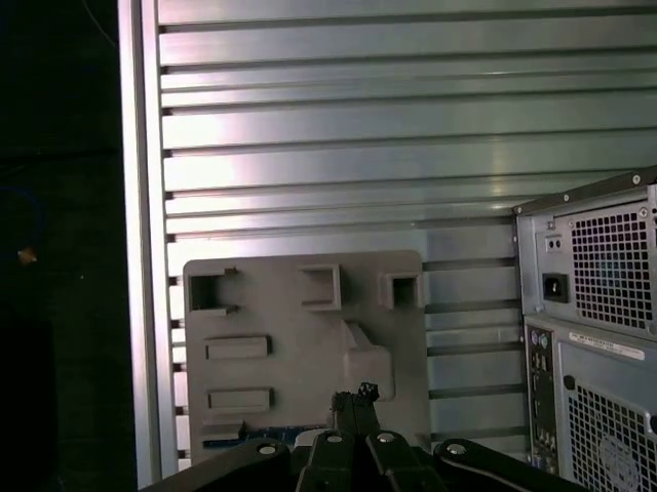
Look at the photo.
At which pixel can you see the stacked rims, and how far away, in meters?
can't see any stacked rims
Depth estimate for the grey fixture tray at [307, 337], please. In meters, please.
0.369
How far does the surface at [151, 93] lie from the point of view of this shot? In meters, please.
0.379
